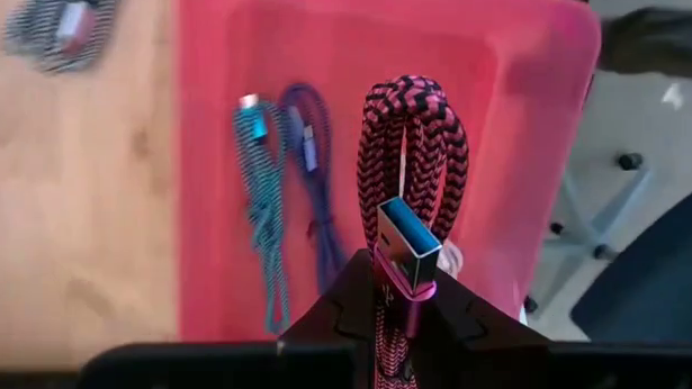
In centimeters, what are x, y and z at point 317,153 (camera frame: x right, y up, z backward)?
(-1.7, 2.5, -22.3)

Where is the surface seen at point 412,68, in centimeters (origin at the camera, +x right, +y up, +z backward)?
(4.0, 7.6, -21.8)

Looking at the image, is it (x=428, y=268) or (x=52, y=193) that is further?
(x=52, y=193)

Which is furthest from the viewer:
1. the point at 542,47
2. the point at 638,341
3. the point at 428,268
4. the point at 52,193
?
the point at 638,341

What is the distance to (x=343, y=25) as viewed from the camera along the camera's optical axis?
0.679ft

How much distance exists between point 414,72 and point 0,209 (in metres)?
0.252

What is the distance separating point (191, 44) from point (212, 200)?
8.8 centimetres

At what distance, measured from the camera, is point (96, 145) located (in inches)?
8.14

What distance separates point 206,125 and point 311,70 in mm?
68

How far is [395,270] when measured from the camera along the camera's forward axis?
77mm

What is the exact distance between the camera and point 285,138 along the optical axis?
21.6 centimetres

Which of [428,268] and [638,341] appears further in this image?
[638,341]

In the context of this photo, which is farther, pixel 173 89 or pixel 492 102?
pixel 492 102

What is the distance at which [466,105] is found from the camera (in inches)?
8.99

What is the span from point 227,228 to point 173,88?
0.286ft

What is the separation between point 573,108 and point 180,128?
21.0cm

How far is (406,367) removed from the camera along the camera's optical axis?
89 mm

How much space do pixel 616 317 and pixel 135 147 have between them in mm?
899

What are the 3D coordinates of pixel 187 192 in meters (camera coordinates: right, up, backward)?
(-0.096, 0.001, -0.223)

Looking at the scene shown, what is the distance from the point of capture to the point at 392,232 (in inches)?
2.97

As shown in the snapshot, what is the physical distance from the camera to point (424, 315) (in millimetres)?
74

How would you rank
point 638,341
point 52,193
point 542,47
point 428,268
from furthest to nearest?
point 638,341, point 52,193, point 542,47, point 428,268

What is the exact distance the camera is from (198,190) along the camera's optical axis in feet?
0.727
